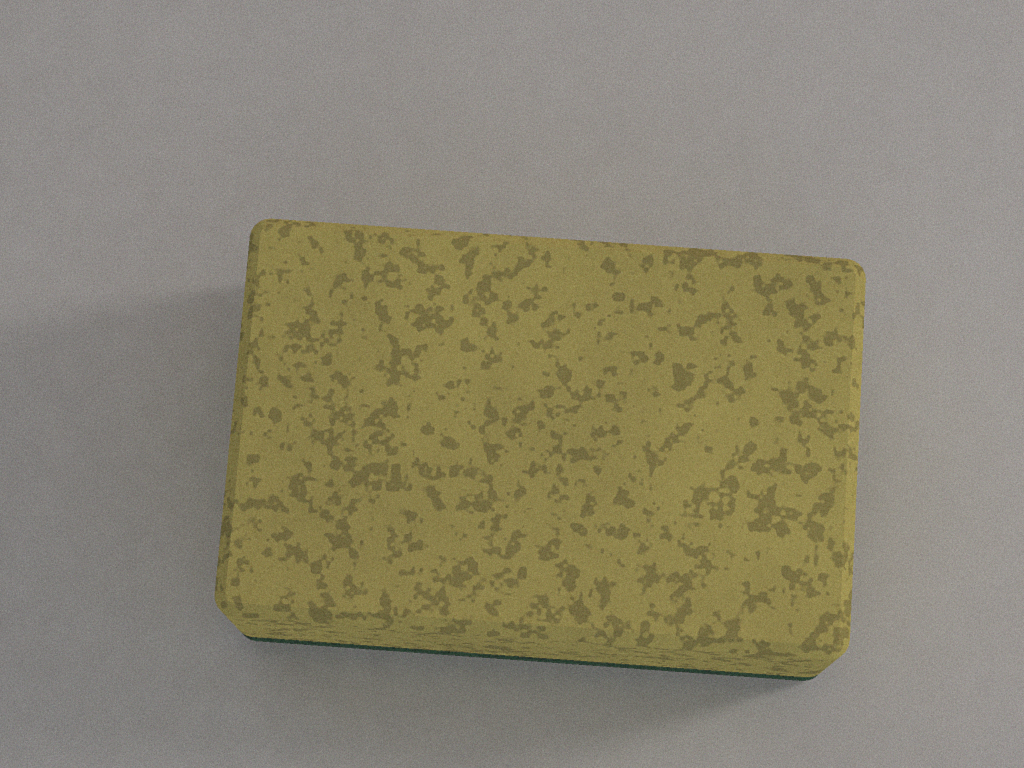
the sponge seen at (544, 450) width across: 0.07m.
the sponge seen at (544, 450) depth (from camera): 0.41m.
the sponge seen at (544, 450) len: 0.10m.
